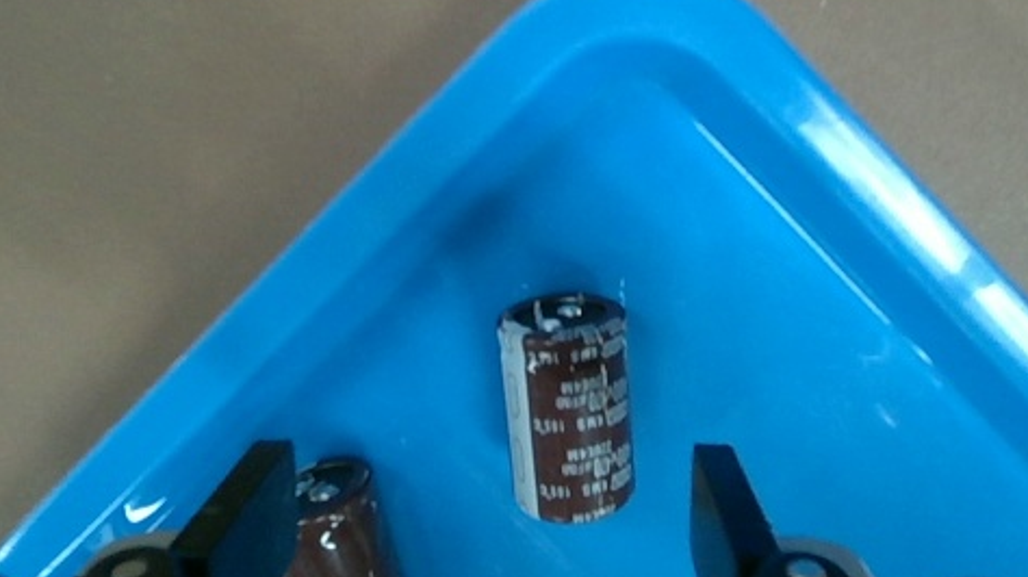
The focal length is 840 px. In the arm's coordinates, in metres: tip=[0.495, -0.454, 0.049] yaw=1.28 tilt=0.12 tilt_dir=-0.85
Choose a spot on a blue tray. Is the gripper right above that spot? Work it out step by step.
Blue tray: pixel (862, 196)
Where the gripper would land: (506, 439)
Error right in the picture ~ 0.075 m
Error up in the picture ~ 0.057 m
Picture right, in the arm's axes = (cos(yaw), sin(yaw)) = (cos(1.28), sin(1.28)) = (0.287, 0.958)
Picture up, in the arm's axes = (-sin(yaw), cos(yaw)) = (-0.958, 0.287)
Move = error right * picture right + error up * picture up = 0.075 * (0.287, 0.958) + 0.057 * (-0.958, 0.287) = (-0.033, 0.088) m
Goal = tip + move = (0.495, -0.454) + (-0.033, 0.088) = (0.462, -0.366) m
Distance to move = sqrt((-0.033)**2 + 0.088**2) = 0.094 m
Lined up (within 0.02 m)? 0.094 >= 0.02, so no
